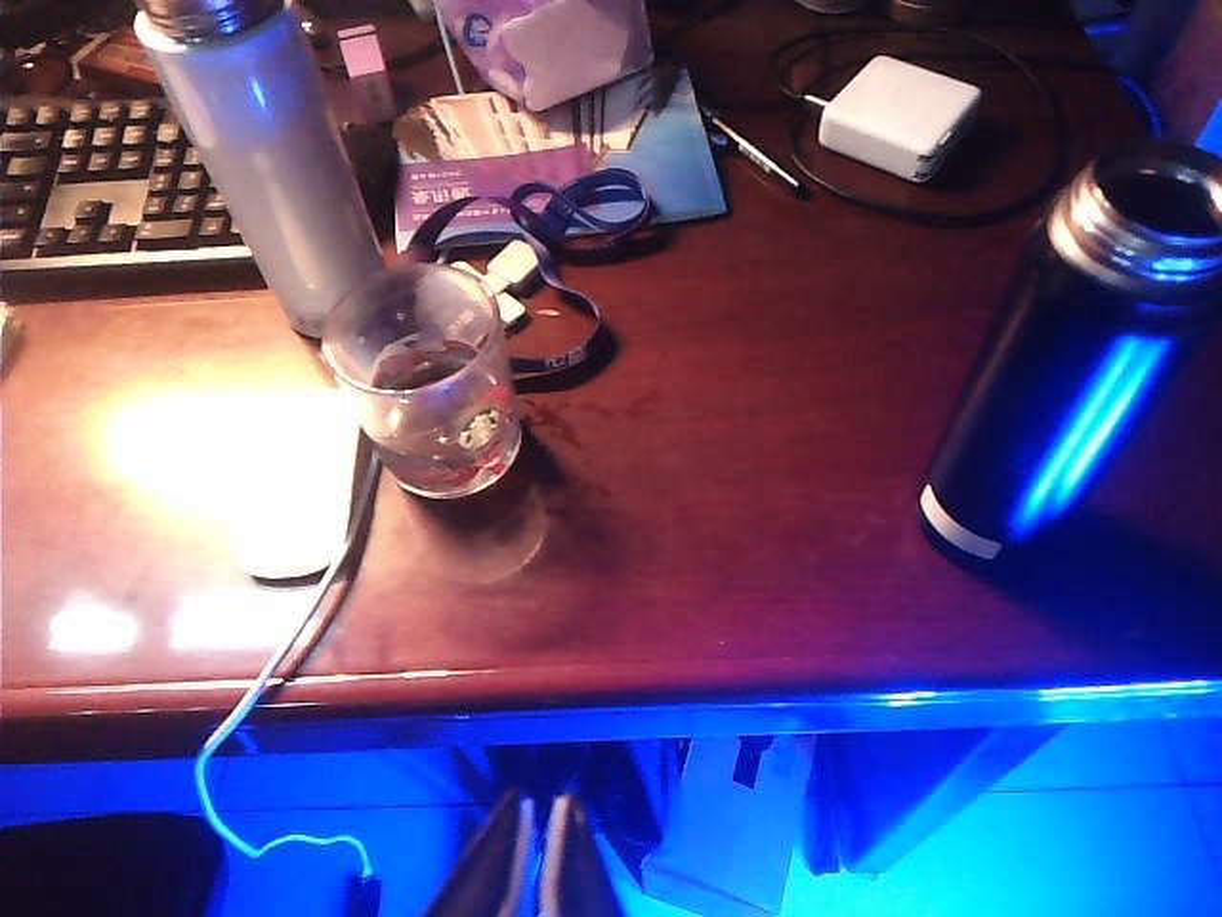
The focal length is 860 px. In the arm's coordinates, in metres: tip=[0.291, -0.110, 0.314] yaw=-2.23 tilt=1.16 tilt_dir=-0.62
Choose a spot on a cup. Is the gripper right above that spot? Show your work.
Cup: pixel (424, 381)
Spot straight below the gripper: below the image
Error right in the image ≈ -0.103 m
Error up in the image ≈ 0.243 m
Image right, in the arm's axes = (cos(yaw), sin(yaw)) = (cos(-2.23), sin(-2.23)) = (-0.612, -0.790)
Image up, in the arm's axes = (-sin(yaw), cos(yaw)) = (0.790, -0.612)
Move = error right × image right + error up × image up = -0.103 × (-0.612, -0.790) + 0.243 × (0.790, -0.612) = (0.255, -0.067) m
Goal = tip + move = (0.291, -0.110) + (0.255, -0.067) = (0.546, -0.177) m
Distance to move = √(0.255² + (-0.067)²) = 0.264 m
Lined up (within 0.02 m)? 0.264 ≥ 0.02, so no
